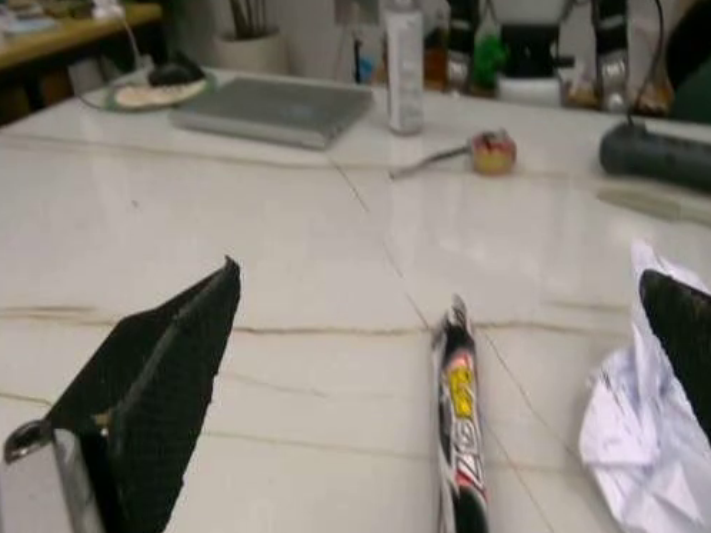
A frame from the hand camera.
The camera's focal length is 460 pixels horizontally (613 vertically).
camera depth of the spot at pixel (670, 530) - 26.2 cm
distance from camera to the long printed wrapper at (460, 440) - 29.2 cm
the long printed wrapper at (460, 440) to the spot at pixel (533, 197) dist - 34.8 cm
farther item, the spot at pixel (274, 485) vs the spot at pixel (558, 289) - the spot at pixel (558, 289)
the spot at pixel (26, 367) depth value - 43.1 cm
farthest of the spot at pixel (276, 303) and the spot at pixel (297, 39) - the spot at pixel (297, 39)
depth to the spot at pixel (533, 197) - 56.5 cm
